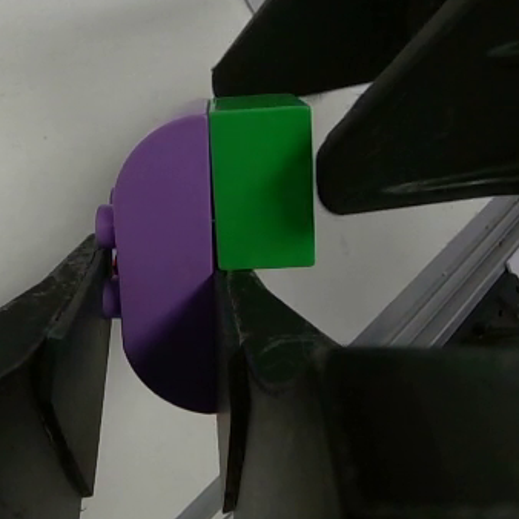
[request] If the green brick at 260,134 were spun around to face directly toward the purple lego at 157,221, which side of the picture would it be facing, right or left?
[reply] left
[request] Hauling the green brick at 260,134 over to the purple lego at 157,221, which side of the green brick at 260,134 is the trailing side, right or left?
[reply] right
